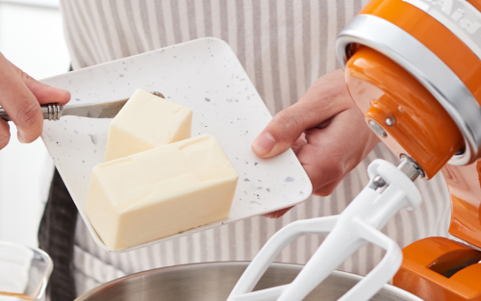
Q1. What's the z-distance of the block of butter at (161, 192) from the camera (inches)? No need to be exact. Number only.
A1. 20

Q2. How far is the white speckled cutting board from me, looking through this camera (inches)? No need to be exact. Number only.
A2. 24

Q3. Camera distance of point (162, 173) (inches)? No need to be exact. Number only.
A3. 20

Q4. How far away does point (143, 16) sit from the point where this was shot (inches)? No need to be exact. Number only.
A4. 26

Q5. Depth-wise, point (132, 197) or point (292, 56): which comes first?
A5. point (132, 197)

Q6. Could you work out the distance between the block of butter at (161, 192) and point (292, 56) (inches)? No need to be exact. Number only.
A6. 9

